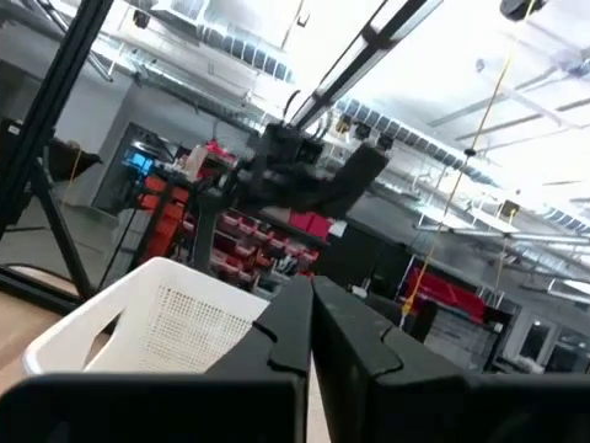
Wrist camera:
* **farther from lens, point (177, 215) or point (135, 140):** point (135, 140)
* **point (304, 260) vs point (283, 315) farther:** point (304, 260)
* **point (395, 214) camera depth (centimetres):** 493
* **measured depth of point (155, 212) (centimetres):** 260
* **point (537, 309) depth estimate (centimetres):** 493
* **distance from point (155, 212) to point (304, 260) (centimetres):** 105
